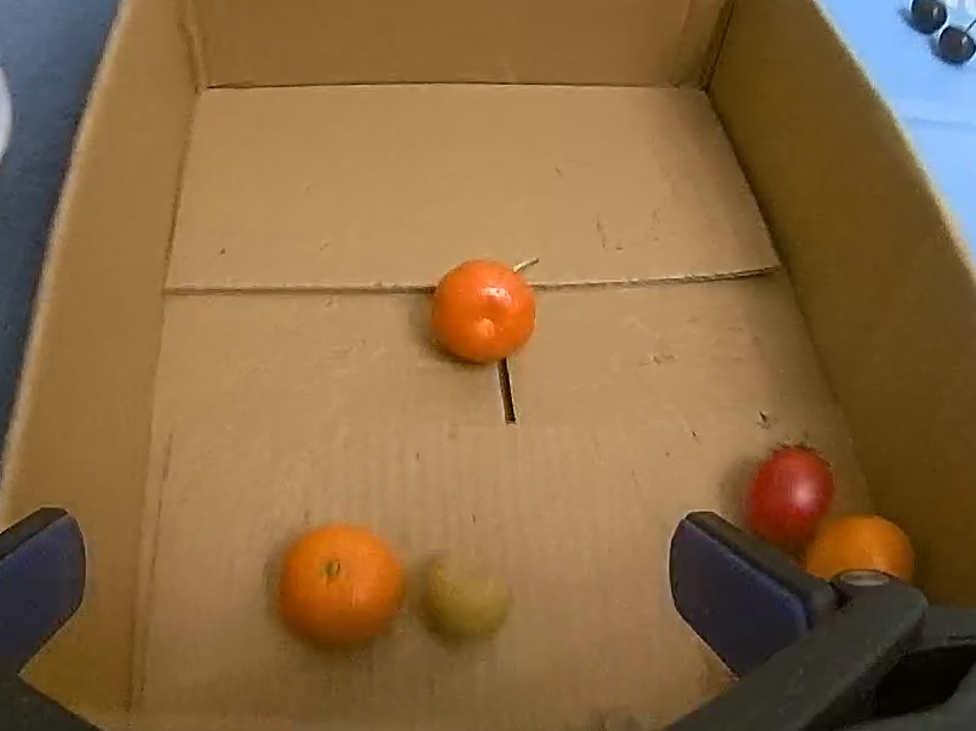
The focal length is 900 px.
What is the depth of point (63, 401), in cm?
24.2
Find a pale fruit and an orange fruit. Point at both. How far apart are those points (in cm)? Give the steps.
Pale fruit: at (465, 604), depth ≈ 26.7 cm
Orange fruit: at (344, 582), depth ≈ 26.0 cm
Difference across the image ≈ 3.8 cm
Depth difference = 26.7 - 26.0 = 0.7 cm
Distance = √(difference across the image² + depth difference²) = √(3.8² + 0.7²) = 3.9 cm
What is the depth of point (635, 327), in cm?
35.9
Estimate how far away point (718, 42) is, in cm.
42.4
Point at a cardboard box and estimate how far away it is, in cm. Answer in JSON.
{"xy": [337, 107], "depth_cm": 43.7}
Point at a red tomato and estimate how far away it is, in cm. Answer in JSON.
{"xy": [787, 500], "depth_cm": 28.1}
